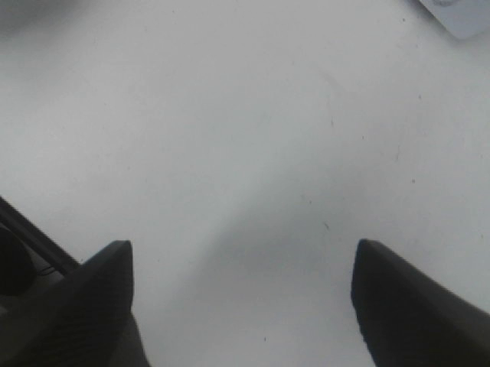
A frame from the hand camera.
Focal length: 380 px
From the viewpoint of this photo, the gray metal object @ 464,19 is 0.271 meters away.
